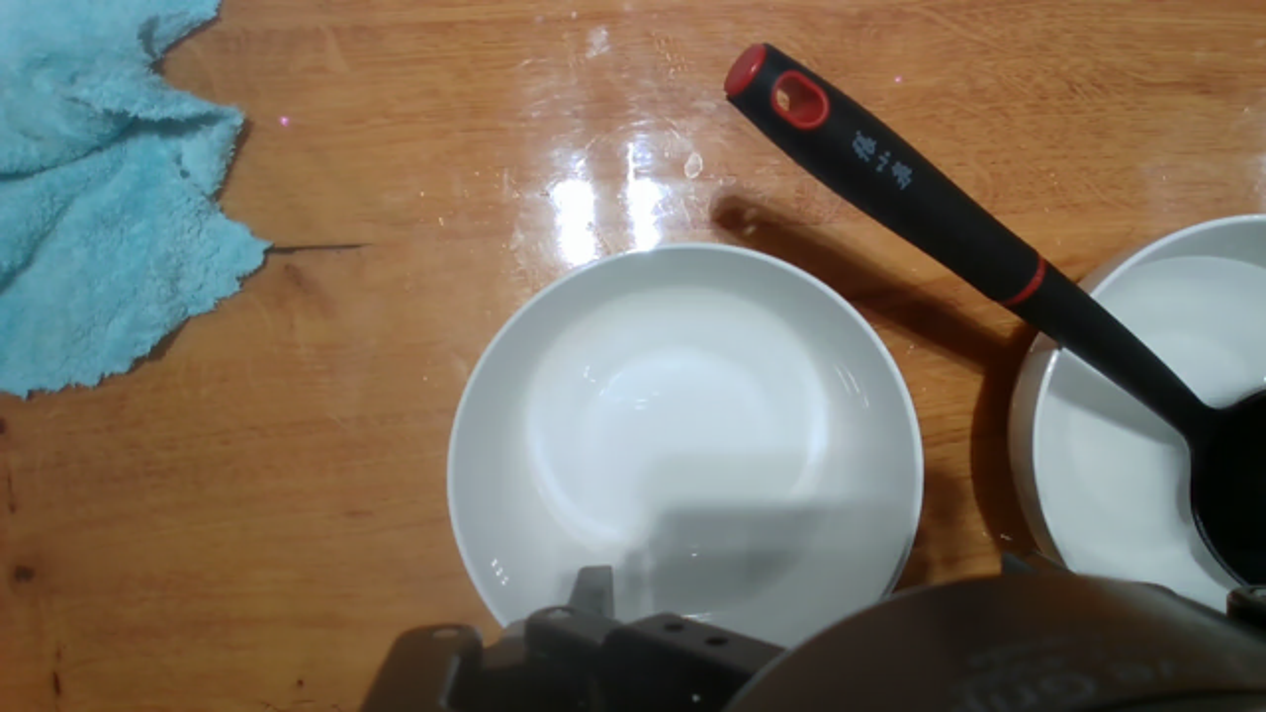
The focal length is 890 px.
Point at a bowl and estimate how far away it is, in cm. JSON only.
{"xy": [683, 445], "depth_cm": 41.8}
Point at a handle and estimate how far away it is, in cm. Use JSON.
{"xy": [841, 145], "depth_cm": 27.7}
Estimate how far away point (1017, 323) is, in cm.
42.7
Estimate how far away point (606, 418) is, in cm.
41.6
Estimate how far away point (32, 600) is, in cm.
43.0
